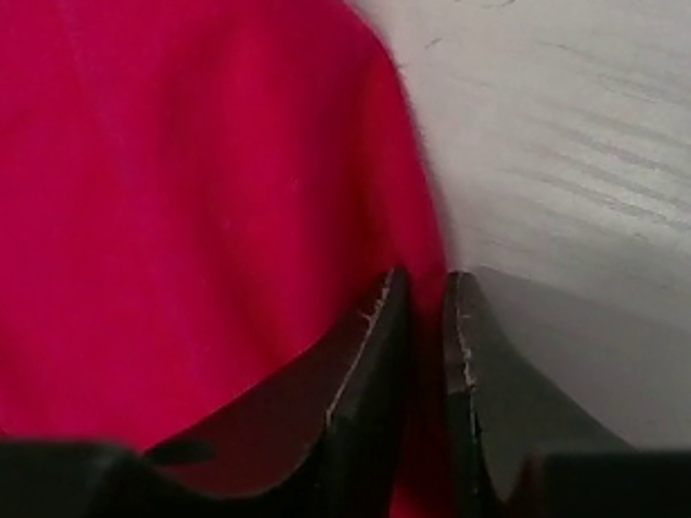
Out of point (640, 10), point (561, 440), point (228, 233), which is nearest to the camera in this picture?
point (561, 440)

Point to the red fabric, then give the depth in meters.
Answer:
(124, 138), 0.156 meters

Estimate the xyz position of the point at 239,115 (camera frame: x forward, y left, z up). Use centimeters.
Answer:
(14.9, 1.7, 2.4)

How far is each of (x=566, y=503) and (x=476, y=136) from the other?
0.118 meters

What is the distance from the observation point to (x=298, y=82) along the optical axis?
0.478 ft

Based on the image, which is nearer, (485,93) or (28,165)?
(485,93)

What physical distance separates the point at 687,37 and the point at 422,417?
0.074m

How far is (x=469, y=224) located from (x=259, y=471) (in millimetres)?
85

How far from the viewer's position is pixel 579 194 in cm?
13.8

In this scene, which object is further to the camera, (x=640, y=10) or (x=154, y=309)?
(x=154, y=309)

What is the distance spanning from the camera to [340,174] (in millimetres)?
149

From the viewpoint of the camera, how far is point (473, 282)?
0.136 meters

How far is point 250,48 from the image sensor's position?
0.146 m

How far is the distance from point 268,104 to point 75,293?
2.60 inches

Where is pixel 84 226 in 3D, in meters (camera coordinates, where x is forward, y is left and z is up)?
(0.184, 0.051, 0.007)

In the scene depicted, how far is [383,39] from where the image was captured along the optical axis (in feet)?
0.497

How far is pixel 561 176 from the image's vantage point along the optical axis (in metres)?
0.139

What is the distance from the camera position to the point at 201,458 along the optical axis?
75 millimetres
